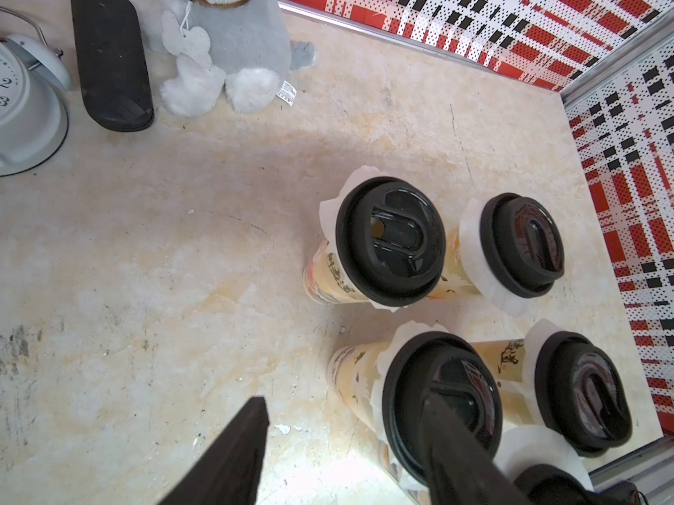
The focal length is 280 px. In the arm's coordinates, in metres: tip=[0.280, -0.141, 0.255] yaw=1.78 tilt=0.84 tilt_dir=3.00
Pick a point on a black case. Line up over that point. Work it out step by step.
Black case: pixel (114, 65)
Spot straight below the gripper: (262, 366)
Gap right in the picture ≈ -0.180 m
Gap up in the picture ≈ 0.285 m
Picture right, in the arm's axes = (cos(yaw), sin(yaw)) = (cos(1.78), sin(1.78)) = (-0.208, 0.978)
Picture up, in the arm's axes = (-sin(yaw), cos(yaw)) = (-0.978, -0.208)
Move = gap right · picture right + gap up · picture up = -0.180 · (-0.208, 0.978) + 0.285 · (-0.978, -0.208) = (-0.241, -0.235) m
Target = tip + move = (0.280, -0.141) + (-0.241, -0.235) = (0.039, -0.376) m
Distance to move = √((-0.241)² + (-0.235)²) = 0.337 m
Lined up before moving (within 0.02 m)? 0.337 ≥ 0.02, so no
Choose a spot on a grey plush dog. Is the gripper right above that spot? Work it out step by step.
Grey plush dog: pixel (236, 44)
Spot straight below the gripper: (262, 366)
Gap right in the picture ≈ -0.061 m
Gap up in the picture ≈ 0.298 m
Picture right, in the arm's axes = (cos(yaw), sin(yaw)) = (cos(1.78), sin(1.78)) = (-0.208, 0.978)
Picture up, in the arm's axes = (-sin(yaw), cos(yaw)) = (-0.978, -0.208)
Move = gap right · picture right + gap up · picture up = -0.061 · (-0.208, 0.978) + 0.298 · (-0.978, -0.208) = (-0.279, -0.122) m
Target = tip + move = (0.280, -0.141) + (-0.279, -0.122) = (0.001, -0.263) m
Distance to move = √((-0.279)² + (-0.122)²) = 0.305 m
Lined up (within 0.02 m)? 0.305 ≥ 0.02, so no
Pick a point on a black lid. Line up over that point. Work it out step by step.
Black lid: pixel (389, 241)
Spot straight below the gripper: (262, 366)
Gap right in the picture ≈ 0.059 m
Gap up in the picture ≈ 0.084 m
Picture right, in the arm's axes = (cos(yaw), sin(yaw)) = (cos(1.78), sin(1.78)) = (-0.208, 0.978)
Picture up, in the arm's axes = (-sin(yaw), cos(yaw)) = (-0.978, -0.208)
Move = gap right · picture right + gap up · picture up = 0.059 · (-0.208, 0.978) + 0.084 · (-0.978, -0.208) = (-0.094, 0.040) m
Target = tip + move = (0.280, -0.141) + (-0.094, 0.040) = (0.186, -0.101) m
Distance to move = √((-0.094)² + 0.040²) = 0.102 m
Lined up before moving (within 0.02 m)? 0.102 ≥ 0.02, so no
